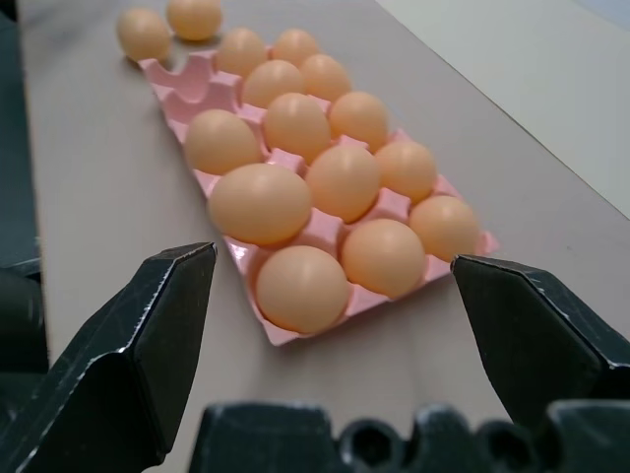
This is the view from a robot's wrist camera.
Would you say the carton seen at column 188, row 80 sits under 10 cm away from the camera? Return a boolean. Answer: false
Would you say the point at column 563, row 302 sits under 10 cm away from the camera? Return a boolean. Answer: true
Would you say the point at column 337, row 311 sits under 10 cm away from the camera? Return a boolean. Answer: false
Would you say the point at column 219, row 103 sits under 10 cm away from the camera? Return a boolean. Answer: false
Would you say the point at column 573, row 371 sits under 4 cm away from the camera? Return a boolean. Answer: false
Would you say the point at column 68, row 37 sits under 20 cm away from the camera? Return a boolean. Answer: false
